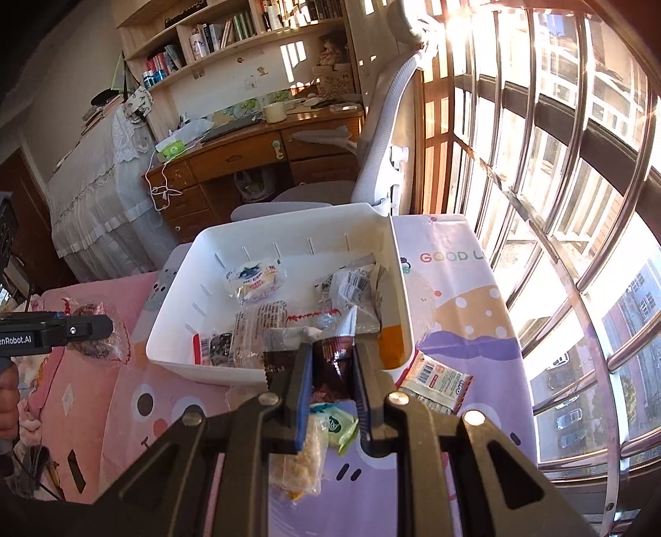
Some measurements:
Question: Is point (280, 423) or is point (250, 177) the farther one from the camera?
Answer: Point (250, 177).

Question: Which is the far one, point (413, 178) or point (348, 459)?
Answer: Point (413, 178).

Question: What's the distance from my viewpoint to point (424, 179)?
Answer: Around 29.5 in.

